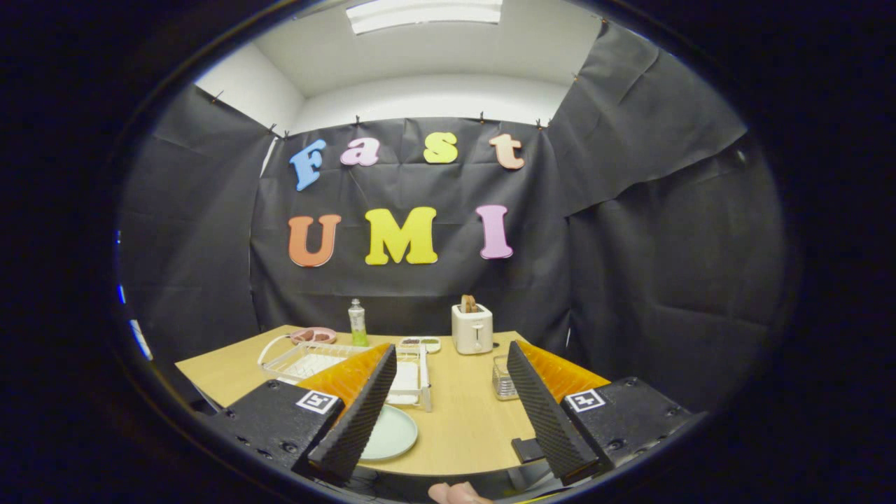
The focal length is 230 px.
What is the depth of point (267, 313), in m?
0.858
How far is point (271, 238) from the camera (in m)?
0.944
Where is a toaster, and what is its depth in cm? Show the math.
Position in the image: (471, 324)
Edge pixels: (451, 329), (492, 329)
Apparent span = 492 - 451 = 41 px
True span ≈ 13.8 cm
Distance = focal length · true span / apparent span = 230 · 13.8 / 41 = 77.4 cm
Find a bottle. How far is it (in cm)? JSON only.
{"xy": [355, 312], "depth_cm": 75.3}
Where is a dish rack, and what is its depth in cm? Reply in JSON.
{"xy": [312, 355], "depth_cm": 55.4}
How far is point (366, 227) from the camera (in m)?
1.067
